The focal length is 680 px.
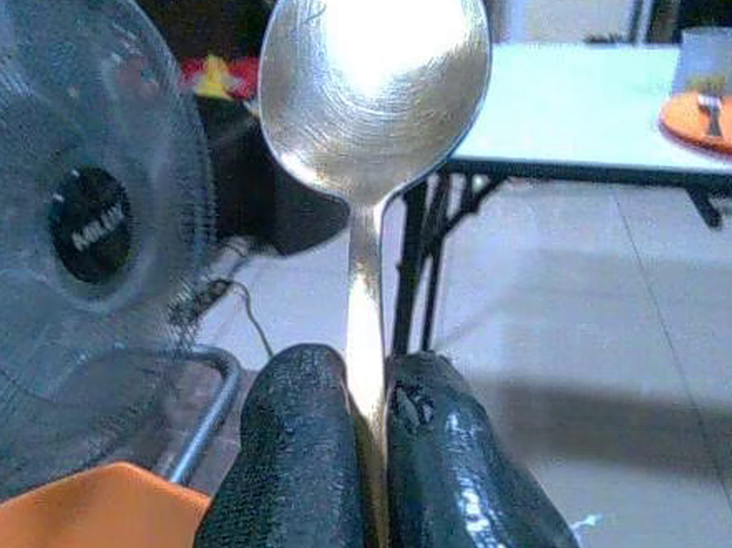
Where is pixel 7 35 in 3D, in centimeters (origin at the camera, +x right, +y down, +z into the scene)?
(-24.1, -16.0, 44.2)

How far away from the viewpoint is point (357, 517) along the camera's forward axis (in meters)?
0.06

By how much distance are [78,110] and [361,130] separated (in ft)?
1.41

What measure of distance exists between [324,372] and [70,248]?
441mm

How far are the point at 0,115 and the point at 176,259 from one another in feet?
0.66

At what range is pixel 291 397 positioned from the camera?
0.08 metres

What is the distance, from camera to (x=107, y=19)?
1.694 ft

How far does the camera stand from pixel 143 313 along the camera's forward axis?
1.784 ft

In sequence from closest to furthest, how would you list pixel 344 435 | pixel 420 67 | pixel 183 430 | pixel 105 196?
pixel 344 435
pixel 420 67
pixel 105 196
pixel 183 430

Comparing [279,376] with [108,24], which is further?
[108,24]

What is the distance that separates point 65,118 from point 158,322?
0.619 feet

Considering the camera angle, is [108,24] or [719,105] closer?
[108,24]

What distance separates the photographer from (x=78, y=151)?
48.4 cm

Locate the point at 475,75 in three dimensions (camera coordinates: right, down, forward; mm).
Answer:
(20, -37, 132)

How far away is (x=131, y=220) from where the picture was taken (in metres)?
0.52

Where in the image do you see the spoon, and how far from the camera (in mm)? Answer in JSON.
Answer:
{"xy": [375, 50], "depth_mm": 132}

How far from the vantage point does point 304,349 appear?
9.0cm

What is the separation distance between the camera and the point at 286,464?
0.07 metres
